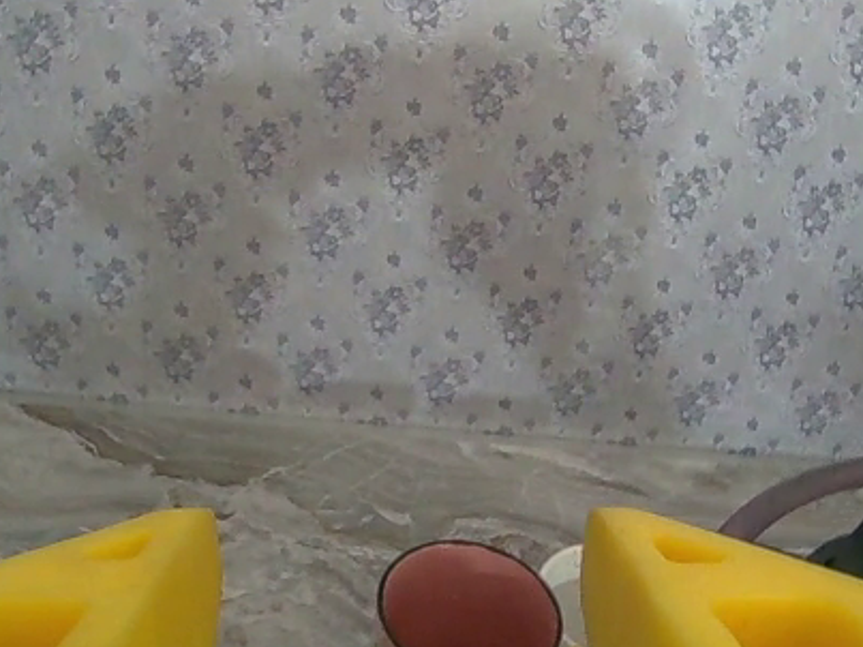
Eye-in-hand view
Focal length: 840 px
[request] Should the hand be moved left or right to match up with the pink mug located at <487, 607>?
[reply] Right
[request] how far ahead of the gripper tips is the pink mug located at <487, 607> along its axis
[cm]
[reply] 23.1 centimetres
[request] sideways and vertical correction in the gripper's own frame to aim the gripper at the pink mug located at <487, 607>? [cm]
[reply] 4.5 centimetres right and 27.5 centimetres down
